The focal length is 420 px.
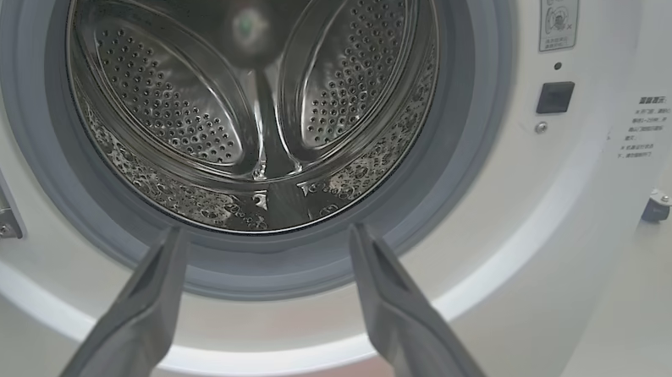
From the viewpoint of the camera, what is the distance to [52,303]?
310mm

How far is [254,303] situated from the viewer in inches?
14.11

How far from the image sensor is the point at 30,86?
9.18 inches

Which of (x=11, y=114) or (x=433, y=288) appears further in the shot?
(x=433, y=288)

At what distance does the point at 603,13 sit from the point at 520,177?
0.119 metres

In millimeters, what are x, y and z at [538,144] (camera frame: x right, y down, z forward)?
(145, -31, 328)

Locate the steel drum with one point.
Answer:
[252,62]

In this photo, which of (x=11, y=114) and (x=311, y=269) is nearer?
(x=11, y=114)

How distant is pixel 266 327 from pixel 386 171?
0.594 ft

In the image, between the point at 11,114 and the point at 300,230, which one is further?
the point at 300,230

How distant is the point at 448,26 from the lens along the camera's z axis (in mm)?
278

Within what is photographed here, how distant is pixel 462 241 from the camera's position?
1.183 feet

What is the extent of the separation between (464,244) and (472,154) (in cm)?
8.4

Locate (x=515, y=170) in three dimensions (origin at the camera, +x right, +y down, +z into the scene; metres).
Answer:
(0.132, -0.013, 0.337)

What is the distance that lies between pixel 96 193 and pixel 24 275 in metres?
0.097

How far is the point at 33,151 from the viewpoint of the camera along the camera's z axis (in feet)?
0.837

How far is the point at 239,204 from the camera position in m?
0.342

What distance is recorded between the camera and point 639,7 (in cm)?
27.3
